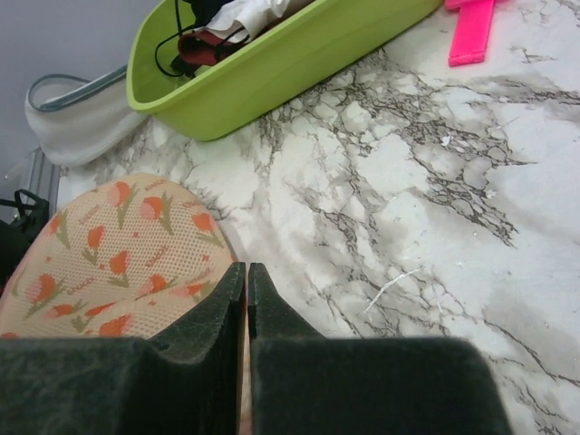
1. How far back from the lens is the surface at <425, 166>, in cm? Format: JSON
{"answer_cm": 27.8}
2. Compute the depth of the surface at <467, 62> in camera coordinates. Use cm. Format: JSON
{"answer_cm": 31.1}
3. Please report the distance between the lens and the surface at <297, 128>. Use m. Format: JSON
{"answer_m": 0.365}
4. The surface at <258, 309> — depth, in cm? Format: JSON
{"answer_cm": 9.5}
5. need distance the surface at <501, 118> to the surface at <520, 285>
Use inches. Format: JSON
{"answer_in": 4.8}
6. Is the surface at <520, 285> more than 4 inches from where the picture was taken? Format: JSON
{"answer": true}
